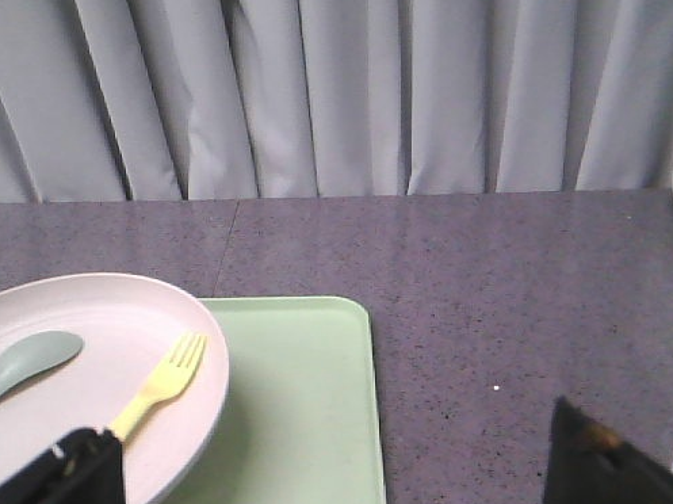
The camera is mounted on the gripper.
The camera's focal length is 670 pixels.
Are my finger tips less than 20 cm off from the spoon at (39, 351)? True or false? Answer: False.
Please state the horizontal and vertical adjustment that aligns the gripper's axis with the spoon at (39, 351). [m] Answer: Left: 0.212 m, then down: 0.149 m.
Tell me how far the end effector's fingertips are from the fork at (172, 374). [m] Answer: 0.359 m.
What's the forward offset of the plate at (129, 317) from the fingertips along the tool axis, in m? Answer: 0.385 m.
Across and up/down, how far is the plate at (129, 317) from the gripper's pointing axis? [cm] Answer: Left: 15.3 cm, then down: 13.5 cm.
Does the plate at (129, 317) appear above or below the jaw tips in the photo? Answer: Above.
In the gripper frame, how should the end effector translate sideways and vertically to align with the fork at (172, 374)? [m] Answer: Left: 0.105 m, then down: 0.146 m.
